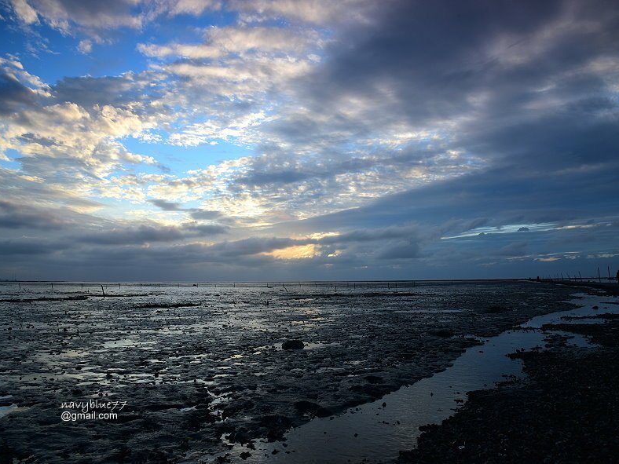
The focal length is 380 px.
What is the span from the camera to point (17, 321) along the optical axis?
4005 cm

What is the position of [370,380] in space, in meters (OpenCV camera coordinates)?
(2.77, 6.76, 17.08)

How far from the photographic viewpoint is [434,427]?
1141 centimetres

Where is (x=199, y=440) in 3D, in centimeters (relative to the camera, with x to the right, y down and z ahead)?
(-320, 608, 1110)

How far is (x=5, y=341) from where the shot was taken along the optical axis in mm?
27779

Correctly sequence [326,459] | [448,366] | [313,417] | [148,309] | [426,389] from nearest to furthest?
[326,459] → [313,417] → [426,389] → [448,366] → [148,309]

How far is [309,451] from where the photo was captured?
10329 millimetres

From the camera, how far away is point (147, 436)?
37.3 ft

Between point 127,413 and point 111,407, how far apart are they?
107 centimetres

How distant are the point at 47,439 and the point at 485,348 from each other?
2347 cm

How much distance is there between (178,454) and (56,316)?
45.7 m

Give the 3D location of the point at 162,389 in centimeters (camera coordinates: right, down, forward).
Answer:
(-614, 663, 1607)

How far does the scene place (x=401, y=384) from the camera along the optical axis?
1657 cm

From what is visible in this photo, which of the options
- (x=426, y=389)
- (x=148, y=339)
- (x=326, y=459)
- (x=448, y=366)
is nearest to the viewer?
(x=326, y=459)

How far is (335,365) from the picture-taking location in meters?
20.4

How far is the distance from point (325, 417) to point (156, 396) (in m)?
6.83

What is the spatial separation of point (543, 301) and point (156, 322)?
6092 cm

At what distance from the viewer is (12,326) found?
35.9 meters

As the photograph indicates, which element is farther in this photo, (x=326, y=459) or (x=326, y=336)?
(x=326, y=336)

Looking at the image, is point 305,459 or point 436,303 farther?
point 436,303

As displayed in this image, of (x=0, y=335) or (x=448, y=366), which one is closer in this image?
(x=448, y=366)

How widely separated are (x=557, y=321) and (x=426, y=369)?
25.8 meters

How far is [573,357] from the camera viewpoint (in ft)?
64.7
